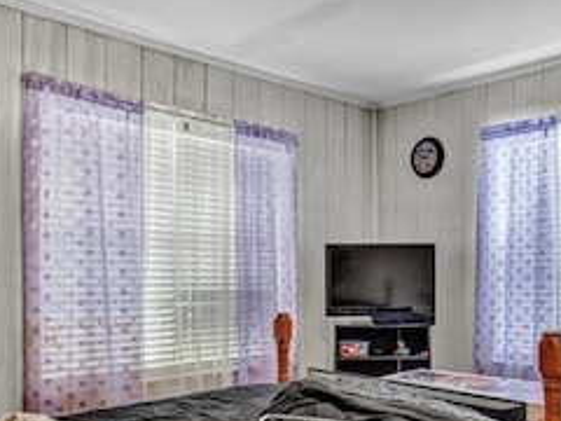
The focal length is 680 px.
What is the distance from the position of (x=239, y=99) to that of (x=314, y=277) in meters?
1.29

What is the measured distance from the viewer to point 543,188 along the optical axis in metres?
4.05

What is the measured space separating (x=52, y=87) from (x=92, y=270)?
3.02 feet

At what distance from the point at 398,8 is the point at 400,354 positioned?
2.06m

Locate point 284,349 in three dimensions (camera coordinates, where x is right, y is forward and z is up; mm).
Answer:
(29, 3243, -681)

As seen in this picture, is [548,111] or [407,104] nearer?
[548,111]

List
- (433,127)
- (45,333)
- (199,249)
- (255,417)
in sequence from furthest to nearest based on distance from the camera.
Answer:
(433,127) > (199,249) > (45,333) > (255,417)

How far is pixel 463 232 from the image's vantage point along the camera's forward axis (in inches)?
181

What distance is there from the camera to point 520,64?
165 inches

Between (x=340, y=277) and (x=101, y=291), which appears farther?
(x=340, y=277)

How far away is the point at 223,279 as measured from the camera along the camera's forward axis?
4.16 metres

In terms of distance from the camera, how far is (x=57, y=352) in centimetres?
345

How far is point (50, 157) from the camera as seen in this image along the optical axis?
3.54 metres

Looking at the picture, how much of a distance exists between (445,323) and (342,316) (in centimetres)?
75

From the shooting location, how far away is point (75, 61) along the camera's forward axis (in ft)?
12.2

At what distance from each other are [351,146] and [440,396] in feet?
8.89

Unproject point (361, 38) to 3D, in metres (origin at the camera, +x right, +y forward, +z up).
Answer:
(0.48, 3.92, 0.96)

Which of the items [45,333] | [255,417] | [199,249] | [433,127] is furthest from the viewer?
[433,127]

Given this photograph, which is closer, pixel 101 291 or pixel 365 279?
pixel 101 291

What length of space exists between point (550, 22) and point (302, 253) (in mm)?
2122

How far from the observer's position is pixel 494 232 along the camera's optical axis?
4.29 meters

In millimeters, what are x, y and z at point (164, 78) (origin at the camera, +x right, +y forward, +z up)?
(-633, 4077, 735)

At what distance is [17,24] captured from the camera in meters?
3.55
